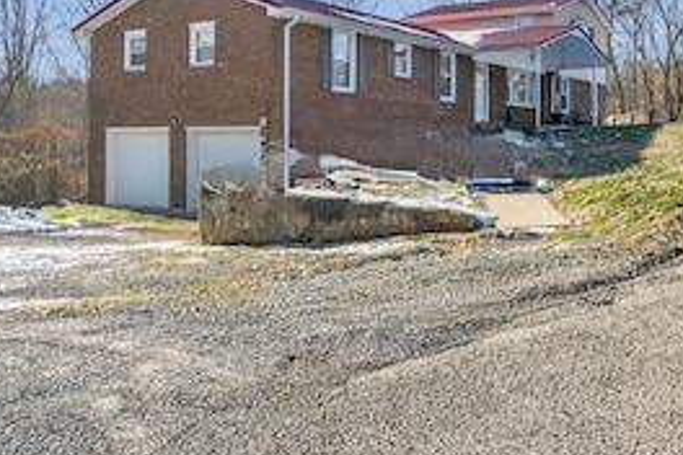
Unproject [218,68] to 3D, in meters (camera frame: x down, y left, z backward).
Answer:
(-3.37, 2.49, -18.03)

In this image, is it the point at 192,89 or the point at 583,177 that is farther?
the point at 192,89

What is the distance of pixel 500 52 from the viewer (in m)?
22.9

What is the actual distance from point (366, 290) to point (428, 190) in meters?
6.79

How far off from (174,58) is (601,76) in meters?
17.4

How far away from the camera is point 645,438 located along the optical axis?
138 inches

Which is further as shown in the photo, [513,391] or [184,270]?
[184,270]

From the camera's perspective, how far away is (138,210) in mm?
19843

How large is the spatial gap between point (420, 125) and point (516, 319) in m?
14.3

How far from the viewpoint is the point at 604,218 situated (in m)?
9.53

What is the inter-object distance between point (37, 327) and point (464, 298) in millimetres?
3323

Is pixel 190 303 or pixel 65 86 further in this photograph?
pixel 65 86

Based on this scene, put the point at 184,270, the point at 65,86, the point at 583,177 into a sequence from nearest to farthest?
1. the point at 184,270
2. the point at 583,177
3. the point at 65,86

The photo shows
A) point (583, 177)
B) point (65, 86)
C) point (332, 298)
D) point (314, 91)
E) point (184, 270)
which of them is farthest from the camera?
point (65, 86)

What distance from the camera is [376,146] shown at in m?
18.6

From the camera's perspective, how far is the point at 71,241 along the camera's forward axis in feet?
46.3

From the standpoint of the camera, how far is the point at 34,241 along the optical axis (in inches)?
561

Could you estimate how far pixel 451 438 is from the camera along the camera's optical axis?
3843 mm

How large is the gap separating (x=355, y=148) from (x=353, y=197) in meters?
6.40

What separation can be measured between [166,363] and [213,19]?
1357 cm

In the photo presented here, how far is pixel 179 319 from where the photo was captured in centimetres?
705

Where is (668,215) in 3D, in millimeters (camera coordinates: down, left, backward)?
(-102, -3465, -8481)

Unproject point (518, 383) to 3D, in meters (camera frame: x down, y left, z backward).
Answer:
(0.82, -0.94, -4.40)
